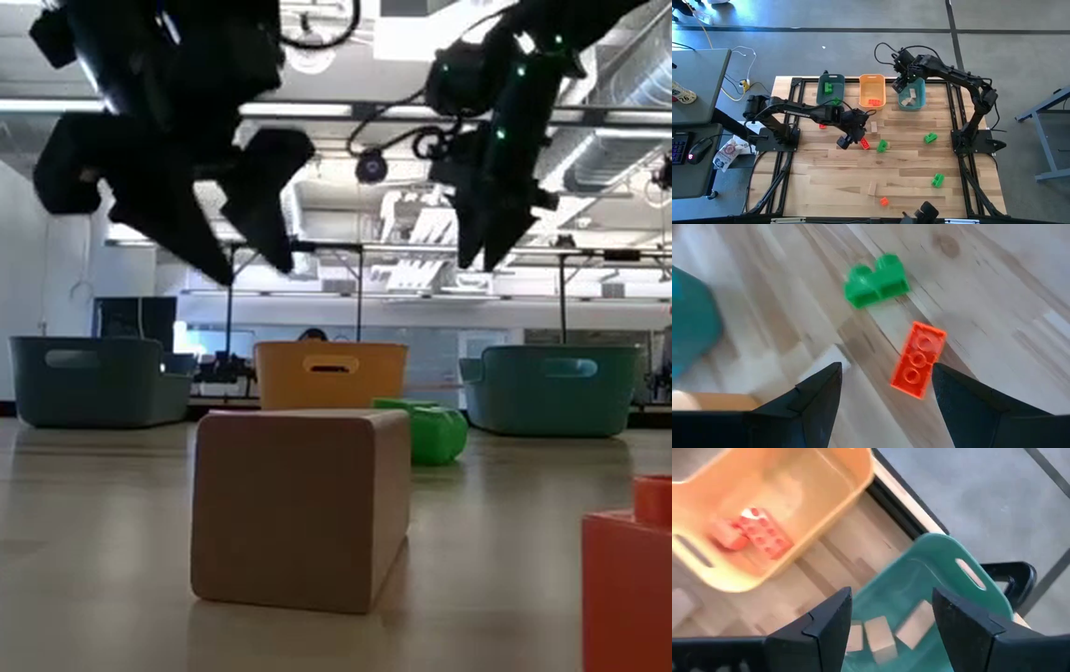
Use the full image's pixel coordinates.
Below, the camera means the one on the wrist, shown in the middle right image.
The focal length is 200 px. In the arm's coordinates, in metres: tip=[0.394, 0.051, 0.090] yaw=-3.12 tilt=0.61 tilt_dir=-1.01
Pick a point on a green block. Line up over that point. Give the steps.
Green block: pixel (876, 280)
Spot straight below the gripper: (913, 372)
Gap right in the image ≈ -0.030 m
Gap up in the image ≈ 0.088 m
Image right, in the arm's axes = (cos(yaw), sin(yaw)) = (cos(-3.12), sin(-3.12)) = (-1.000, -0.022)
Image up, in the arm's axes = (-sin(yaw), cos(yaw)) = (0.022, -1.000)
Move = gap right × image right + gap up × image up = -0.030 × (-1.000, -0.022) + 0.088 × (0.022, -1.000) = (0.032, -0.087) m
Target = tip + move = (0.394, 0.051) + (0.032, -0.087) = (0.426, -0.036) m
Distance to move = √(0.032² + (-0.087)²) = 0.093 m
Lined up already (within 0.02 m)? 0.093 ≥ 0.02, so no
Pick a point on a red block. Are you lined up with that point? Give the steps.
Red block: pixel (918, 359)
Spot straight below the gripper: (913, 372)
Gap right in the image ≈ 0.004 m
Gap up in the image ≈ 0.012 m
Image right, in the arm's axes = (cos(yaw), sin(yaw)) = (cos(-3.12), sin(-3.12)) = (-1.000, -0.022)
Image up, in the arm's axes = (-sin(yaw), cos(yaw)) = (0.022, -1.000)
Move = gap right × image right + gap up × image up = 0.004 × (-1.000, -0.022) + 0.012 × (0.022, -1.000) = (-0.004, -0.012) m
Target = tip + move = (0.394, 0.051) + (-0.004, -0.012) = (0.390, 0.039) m
Distance to move = √((-0.004)² + (-0.012)²) = 0.013 m
Lined up (within 0.02 m)? 0.013 < 0.02, so yes
